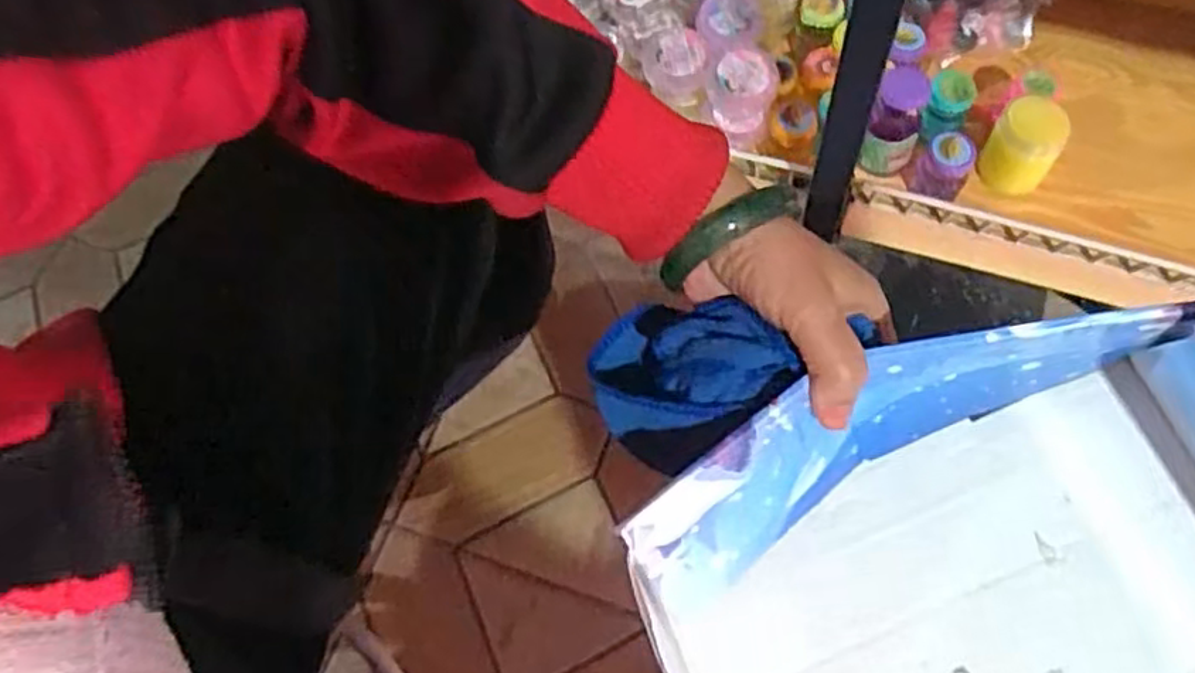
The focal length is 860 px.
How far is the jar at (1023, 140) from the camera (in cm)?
69.2
